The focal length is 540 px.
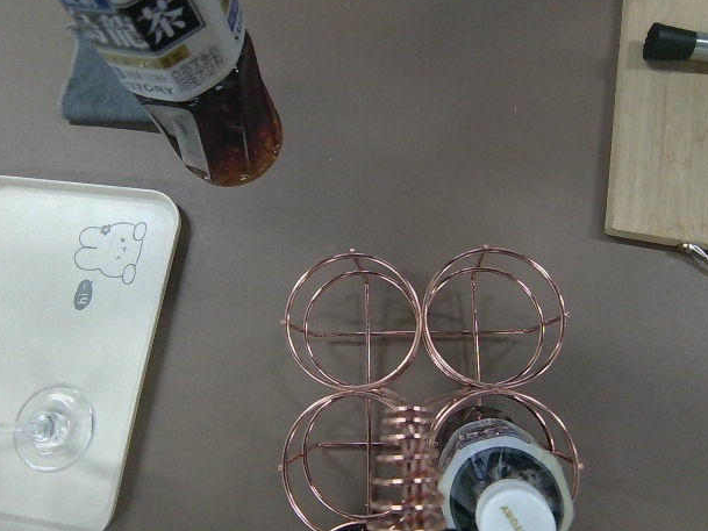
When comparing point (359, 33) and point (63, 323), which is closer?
point (63, 323)

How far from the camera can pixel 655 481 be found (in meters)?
0.412

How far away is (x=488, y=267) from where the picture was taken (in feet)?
1.539

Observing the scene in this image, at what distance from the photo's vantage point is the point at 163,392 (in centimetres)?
46.6

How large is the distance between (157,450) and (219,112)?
314 millimetres

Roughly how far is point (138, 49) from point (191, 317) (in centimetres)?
30.5

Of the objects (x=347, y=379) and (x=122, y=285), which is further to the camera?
(x=122, y=285)

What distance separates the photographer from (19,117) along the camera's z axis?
55.6cm

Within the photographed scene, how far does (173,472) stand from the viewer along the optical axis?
1.467 ft

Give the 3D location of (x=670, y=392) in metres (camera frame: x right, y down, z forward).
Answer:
(0.253, 0.101, 0.429)

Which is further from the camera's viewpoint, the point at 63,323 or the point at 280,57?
the point at 280,57

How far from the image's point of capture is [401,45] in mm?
538

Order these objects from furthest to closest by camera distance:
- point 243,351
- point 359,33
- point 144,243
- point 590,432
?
point 359,33
point 144,243
point 243,351
point 590,432

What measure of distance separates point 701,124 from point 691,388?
0.235 metres

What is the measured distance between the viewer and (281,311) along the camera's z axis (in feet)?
1.562

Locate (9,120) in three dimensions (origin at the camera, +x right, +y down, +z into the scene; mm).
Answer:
(-353, -149, 556)

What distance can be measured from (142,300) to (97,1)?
1.109 feet

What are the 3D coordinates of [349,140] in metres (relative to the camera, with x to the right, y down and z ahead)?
(-0.004, -0.120, 0.515)

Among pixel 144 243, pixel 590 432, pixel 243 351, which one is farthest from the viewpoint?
pixel 144 243

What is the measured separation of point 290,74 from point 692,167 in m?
0.382

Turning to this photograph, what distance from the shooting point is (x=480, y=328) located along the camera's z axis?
45.7 cm

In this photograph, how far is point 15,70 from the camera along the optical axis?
0.573 meters

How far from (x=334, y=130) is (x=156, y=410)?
0.300 meters
